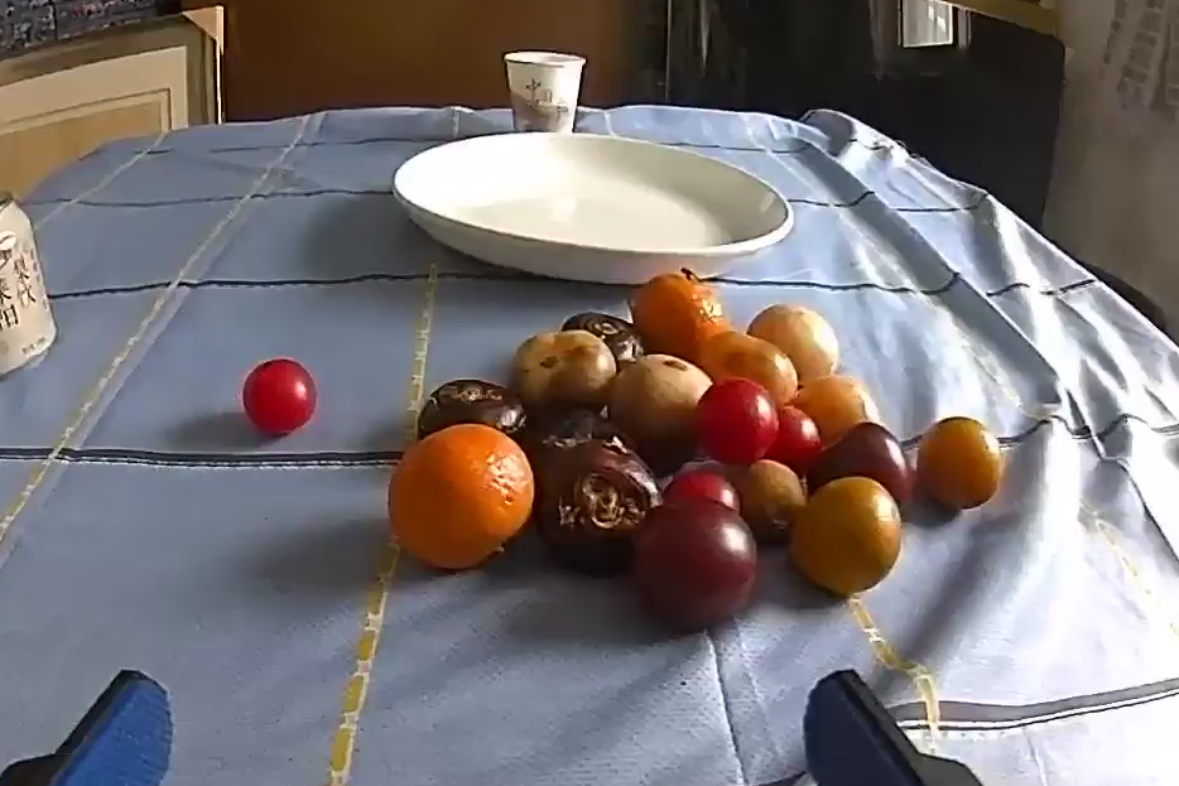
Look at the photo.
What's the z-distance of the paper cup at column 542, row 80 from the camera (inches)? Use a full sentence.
In camera coordinates, the paper cup at column 542, row 80 has a depth of 24.7 inches.
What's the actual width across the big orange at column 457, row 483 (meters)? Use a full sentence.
From the image, the width of the big orange at column 457, row 483 is estimated at 0.047 meters.
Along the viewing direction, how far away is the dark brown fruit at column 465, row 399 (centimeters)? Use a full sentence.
In this image, the depth of the dark brown fruit at column 465, row 399 is roughly 29.9 centimeters.
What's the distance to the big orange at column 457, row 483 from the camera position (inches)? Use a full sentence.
The camera is separated from the big orange at column 457, row 483 by 9.1 inches.
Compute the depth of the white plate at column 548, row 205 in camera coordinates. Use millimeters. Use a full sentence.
In this image, the depth of the white plate at column 548, row 205 is roughly 527 millimeters.
